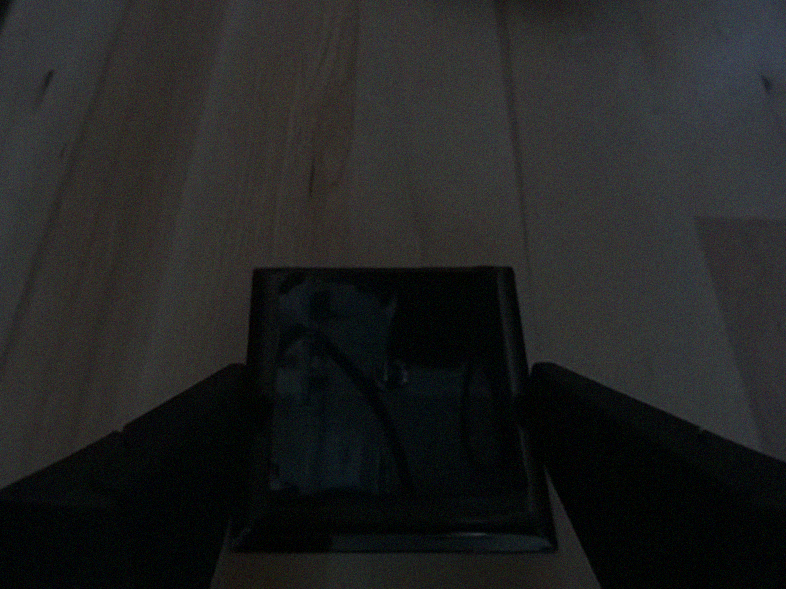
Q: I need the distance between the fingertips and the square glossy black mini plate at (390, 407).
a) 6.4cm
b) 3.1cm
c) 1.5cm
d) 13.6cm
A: c
